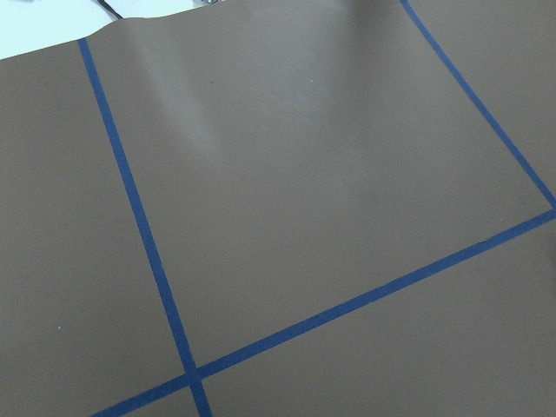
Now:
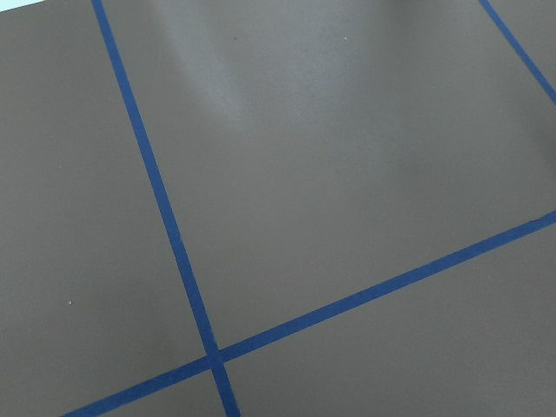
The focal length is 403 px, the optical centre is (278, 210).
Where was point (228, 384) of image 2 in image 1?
[205, 399]
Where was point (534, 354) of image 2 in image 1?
[483, 363]
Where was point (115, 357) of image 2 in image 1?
[101, 377]
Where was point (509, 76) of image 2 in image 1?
[458, 112]
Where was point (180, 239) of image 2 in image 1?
[161, 266]
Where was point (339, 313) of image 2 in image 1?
[306, 331]
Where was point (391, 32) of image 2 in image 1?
[352, 75]
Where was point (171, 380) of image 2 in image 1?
[153, 396]
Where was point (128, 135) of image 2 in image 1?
[113, 172]
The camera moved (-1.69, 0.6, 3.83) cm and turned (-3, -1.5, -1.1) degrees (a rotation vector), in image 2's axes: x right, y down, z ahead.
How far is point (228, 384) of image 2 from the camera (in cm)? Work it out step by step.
In image 1: (205, 399)
Lens distortion: small
Corrected for the turn = (205, 399) rotated by (3, 1.5, 1.1) degrees = (214, 372)
Shift in x = 214 - 228 = -14 px
Pixels from centre = 214 - 278 = -64 px
Depth = (focal length × move right - pixels from centre × move ahead) / shift = (403 × (-1.69) - (-64) × 3.83) / (-14) = (-681.07 - (-245.12)) / (-14) = -435.95 / (-14) = 31.1 cm
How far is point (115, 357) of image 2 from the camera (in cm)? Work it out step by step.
In image 1: (101, 377)
Lens distortion: small
Corrected for the turn = (101, 377) rotated by (3, 1.5, 1.1) degrees = (114, 348)
Shift in y = 348 - 357 = -9 px, too small to triangulate
Depth by eye ≈ 31.4 cm
